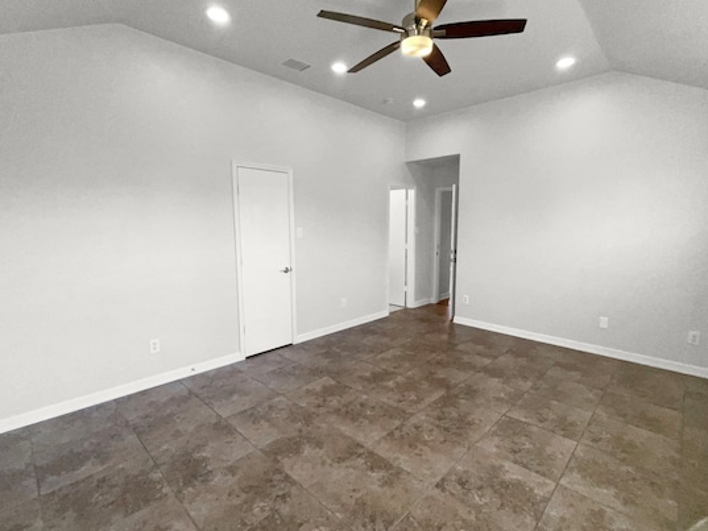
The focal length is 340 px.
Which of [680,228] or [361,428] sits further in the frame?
[680,228]

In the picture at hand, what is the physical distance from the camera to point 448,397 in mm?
3009

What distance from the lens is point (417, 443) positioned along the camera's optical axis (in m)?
2.37

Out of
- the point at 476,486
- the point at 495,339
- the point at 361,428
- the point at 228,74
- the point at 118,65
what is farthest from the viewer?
the point at 495,339

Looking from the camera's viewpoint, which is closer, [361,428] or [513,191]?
[361,428]

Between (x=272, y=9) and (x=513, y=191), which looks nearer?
(x=272, y=9)

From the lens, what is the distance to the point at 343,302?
5.09 metres

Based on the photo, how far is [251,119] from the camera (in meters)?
3.91

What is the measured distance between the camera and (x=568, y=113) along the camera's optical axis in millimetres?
4123

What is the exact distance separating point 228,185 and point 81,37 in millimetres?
1553

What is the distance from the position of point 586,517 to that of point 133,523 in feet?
7.90

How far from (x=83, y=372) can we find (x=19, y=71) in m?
2.37

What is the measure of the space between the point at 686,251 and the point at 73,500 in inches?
215

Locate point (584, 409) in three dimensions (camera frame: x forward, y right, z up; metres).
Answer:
(2.80, 1.97, -1.23)

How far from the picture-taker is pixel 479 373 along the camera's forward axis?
3.50 m

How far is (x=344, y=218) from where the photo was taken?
501cm

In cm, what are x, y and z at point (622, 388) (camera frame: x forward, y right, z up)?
(315, 259, -118)

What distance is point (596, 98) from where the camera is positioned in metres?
3.90

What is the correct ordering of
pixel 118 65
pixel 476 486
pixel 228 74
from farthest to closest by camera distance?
pixel 228 74, pixel 118 65, pixel 476 486

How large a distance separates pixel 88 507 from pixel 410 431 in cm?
202

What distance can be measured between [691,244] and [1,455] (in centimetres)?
616

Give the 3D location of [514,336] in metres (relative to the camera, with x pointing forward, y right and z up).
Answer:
(4.68, 2.27, -1.01)

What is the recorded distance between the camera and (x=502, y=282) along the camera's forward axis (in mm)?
4822
